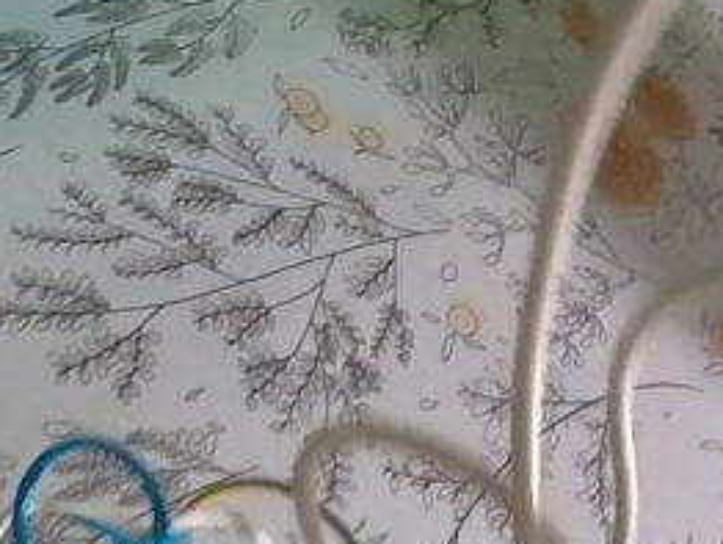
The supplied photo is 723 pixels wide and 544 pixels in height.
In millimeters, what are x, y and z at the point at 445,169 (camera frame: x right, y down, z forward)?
(22, -27, 294)

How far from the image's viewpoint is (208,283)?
9.29 inches

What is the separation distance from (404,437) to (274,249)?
53 millimetres

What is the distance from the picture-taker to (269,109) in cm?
27.2

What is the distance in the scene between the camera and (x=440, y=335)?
26.2cm

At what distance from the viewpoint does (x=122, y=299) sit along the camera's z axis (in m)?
0.223

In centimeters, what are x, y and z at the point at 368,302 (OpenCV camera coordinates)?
(0.1, 0.7, 25.6)

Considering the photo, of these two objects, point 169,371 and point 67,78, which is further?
point 67,78

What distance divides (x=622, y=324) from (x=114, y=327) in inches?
5.71

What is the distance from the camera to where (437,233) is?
0.279 meters

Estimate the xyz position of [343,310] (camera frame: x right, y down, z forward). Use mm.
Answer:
(-4, 9, 251)

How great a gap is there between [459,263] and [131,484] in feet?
0.362

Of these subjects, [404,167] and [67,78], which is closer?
[67,78]

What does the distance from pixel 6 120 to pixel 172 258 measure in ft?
0.152

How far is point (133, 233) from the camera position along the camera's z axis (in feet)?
0.764

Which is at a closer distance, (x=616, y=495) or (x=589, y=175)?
(x=616, y=495)

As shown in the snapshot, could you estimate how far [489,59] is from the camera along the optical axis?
329 millimetres

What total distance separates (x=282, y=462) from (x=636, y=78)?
0.203 meters

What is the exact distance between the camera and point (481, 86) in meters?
0.319

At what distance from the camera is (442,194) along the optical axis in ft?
0.944

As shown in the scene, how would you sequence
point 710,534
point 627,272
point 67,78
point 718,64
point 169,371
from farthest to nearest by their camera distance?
point 718,64
point 627,272
point 710,534
point 67,78
point 169,371

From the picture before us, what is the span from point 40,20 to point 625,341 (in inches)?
6.73

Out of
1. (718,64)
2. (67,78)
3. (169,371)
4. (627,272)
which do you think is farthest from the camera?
(718,64)
